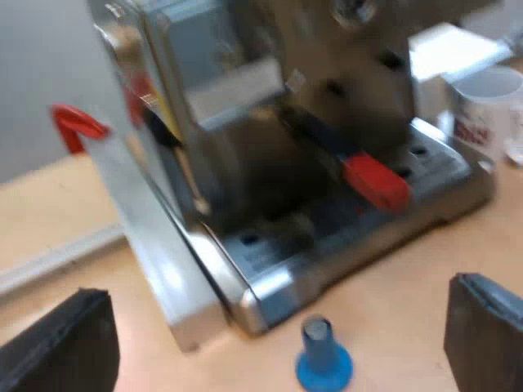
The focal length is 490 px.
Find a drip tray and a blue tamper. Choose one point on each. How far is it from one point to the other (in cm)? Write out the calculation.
Drip tray: pixel (359, 225), depth: about 49.7 cm
Blue tamper: pixel (324, 359), depth: about 41.1 cm
Difference in the image plane: about 11.7 cm
Depth difference = 49.7 - 41.1 = 8.6 cm
Straight-line distance = sqrt(difference in the image plane^2 + depth difference^2) = sqrt(11.7^2 + 8.6^2) = 14.5 cm
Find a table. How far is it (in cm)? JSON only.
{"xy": [424, 278], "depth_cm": 50.4}
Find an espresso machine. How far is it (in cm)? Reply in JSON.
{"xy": [244, 147], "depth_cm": 51.7}
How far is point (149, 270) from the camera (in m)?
0.509
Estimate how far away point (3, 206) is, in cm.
73.3
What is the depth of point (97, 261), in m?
0.601
